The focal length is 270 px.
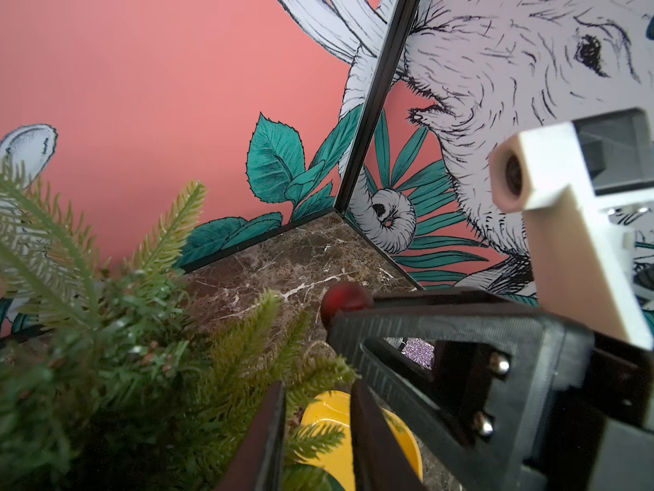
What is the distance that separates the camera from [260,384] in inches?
4.79

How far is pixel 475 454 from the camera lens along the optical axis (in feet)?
0.314

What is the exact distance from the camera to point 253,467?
0.202ft

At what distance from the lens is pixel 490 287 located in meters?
0.616

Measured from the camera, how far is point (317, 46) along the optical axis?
1.599ft

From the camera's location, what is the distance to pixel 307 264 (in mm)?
637

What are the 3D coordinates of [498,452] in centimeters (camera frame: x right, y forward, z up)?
(5.5, 9.3, -6.3)

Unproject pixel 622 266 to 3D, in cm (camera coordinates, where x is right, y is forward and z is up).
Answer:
(10.1, 9.9, -0.7)

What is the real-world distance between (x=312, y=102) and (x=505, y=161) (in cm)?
50.1

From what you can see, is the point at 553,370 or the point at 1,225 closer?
the point at 553,370

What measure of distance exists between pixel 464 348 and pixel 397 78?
64.1 cm

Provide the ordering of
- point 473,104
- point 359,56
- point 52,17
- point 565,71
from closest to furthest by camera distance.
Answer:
point 52,17
point 565,71
point 473,104
point 359,56

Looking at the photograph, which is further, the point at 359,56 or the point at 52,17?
the point at 359,56

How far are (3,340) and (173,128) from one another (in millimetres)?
387

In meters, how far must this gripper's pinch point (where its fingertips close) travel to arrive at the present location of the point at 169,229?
0.104

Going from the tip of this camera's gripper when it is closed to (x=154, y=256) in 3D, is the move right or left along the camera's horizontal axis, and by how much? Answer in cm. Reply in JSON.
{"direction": "left", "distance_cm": 8.4}

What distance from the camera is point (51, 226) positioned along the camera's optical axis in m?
0.125

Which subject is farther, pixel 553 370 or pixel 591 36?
pixel 591 36

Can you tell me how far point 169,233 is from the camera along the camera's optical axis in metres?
0.138

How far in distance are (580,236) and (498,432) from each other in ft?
0.236

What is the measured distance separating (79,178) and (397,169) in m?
0.614

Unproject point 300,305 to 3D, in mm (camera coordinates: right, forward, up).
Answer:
(-56, 559, -113)

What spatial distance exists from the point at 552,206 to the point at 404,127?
0.582 metres

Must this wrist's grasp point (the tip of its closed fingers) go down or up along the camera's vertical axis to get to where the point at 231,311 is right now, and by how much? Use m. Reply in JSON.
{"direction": "down", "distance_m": 0.066}

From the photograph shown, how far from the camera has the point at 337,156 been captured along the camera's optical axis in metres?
0.703

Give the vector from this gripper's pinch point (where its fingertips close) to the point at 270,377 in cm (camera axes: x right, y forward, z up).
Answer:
(-2.4, 4.0, -1.3)

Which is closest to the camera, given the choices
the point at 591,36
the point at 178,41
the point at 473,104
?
the point at 178,41
